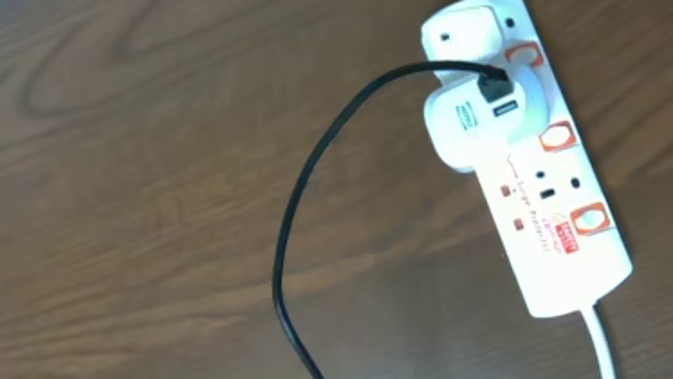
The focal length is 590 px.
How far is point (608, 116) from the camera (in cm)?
36.9
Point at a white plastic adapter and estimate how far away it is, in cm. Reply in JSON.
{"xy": [500, 141], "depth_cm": 33.3}
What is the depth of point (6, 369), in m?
0.519
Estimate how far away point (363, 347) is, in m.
0.416
